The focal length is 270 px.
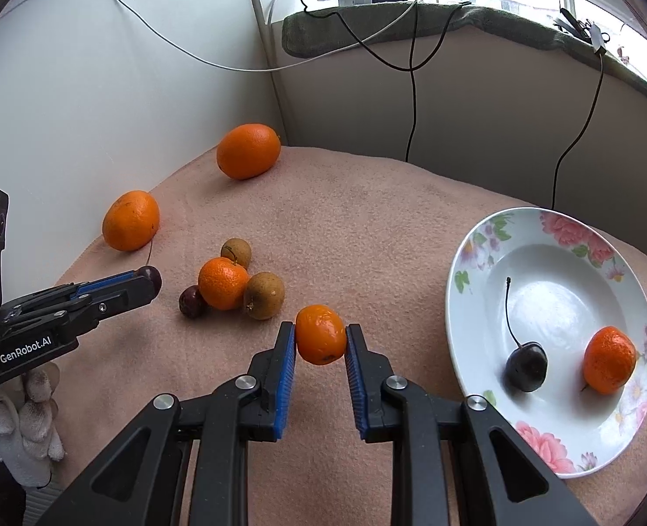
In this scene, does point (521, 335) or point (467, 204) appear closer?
point (521, 335)

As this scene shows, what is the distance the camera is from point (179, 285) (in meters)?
0.198

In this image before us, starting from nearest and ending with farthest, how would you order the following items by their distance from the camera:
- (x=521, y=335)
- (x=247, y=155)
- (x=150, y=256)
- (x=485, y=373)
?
(x=485, y=373), (x=521, y=335), (x=150, y=256), (x=247, y=155)

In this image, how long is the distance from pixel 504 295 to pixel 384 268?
0.084 metres

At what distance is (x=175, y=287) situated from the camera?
0.197 m

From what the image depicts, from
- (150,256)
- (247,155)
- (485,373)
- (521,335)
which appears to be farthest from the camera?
(247,155)

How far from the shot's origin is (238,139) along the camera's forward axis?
262 millimetres

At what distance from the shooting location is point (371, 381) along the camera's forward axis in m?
0.080

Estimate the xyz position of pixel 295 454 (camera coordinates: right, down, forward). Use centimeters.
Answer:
(-1.3, 9.4, 10.8)

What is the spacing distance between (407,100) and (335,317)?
345mm

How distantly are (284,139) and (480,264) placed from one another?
479 mm

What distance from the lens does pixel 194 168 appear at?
34.5 centimetres

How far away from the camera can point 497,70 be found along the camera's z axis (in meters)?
0.216

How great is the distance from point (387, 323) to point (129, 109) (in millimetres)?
378

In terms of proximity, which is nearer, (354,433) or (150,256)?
(354,433)

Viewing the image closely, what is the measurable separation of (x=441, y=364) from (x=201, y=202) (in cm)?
28.1

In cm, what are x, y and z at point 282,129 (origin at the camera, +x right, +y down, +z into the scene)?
(-8.1, -27.0, 49.5)

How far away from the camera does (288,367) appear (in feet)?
0.296

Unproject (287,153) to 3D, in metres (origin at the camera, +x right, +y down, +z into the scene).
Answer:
(-0.045, -0.139, 0.320)

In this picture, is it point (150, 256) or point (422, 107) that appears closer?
point (150, 256)

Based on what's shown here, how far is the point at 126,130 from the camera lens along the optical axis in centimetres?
24.6

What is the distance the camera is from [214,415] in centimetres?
6.1

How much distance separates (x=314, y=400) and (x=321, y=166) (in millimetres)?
233
